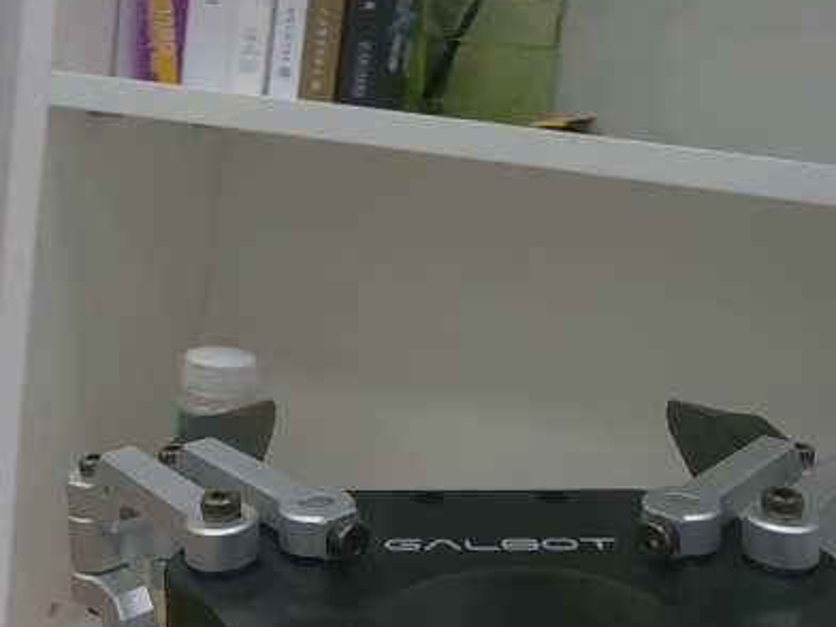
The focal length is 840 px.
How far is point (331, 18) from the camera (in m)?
0.454
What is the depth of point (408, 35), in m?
0.492
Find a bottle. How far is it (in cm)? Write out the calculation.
Location: (491, 30)
Opposite edges: (421, 19), (558, 36)
Size in the image = sqrt((558 - 421)^2 + (36 - 19)^2) = 138 px
Actual size: about 8.4 cm
Distance from the camera = focal length * actual size / size in the image = 840 * 8.4 / 138 = 51.1 cm
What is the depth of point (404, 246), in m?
0.647
